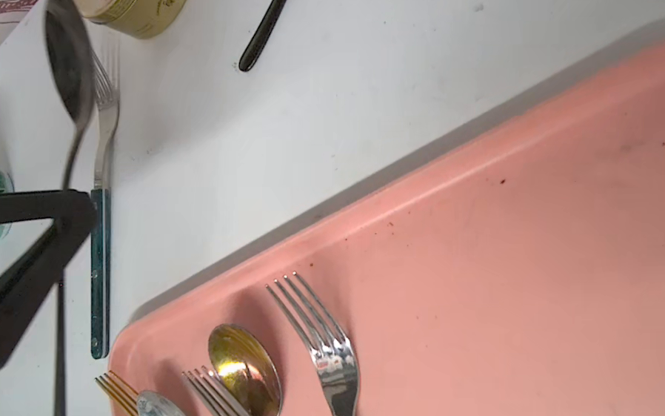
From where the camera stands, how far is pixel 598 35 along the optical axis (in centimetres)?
19.4

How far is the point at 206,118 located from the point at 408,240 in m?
0.158

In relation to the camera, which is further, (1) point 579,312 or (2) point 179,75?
(2) point 179,75

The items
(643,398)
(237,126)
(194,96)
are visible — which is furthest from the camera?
(194,96)

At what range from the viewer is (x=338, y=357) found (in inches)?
9.60

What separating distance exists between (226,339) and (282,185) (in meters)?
0.083

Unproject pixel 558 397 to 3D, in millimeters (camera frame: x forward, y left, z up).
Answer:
(187, -87, -68)

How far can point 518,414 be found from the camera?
0.194 meters

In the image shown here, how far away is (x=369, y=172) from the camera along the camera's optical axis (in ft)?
0.804

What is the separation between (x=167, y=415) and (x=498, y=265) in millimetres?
212

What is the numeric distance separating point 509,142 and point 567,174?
0.083ft

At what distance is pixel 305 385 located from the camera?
255 mm

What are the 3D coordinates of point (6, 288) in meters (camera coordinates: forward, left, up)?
(0.194, 0.128, -0.030)

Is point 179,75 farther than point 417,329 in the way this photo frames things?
Yes

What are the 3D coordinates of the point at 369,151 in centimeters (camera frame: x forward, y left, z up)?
(24.7, -1.8, 2.5)

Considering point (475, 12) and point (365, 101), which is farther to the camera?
point (365, 101)

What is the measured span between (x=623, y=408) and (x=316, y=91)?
0.630 feet

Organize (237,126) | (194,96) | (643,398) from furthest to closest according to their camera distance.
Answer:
(194,96) > (237,126) > (643,398)

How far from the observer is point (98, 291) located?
1.176 feet

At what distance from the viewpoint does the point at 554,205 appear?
0.195 meters

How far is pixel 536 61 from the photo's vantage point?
0.675ft

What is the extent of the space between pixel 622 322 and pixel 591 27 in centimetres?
10.4

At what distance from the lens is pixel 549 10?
205 millimetres
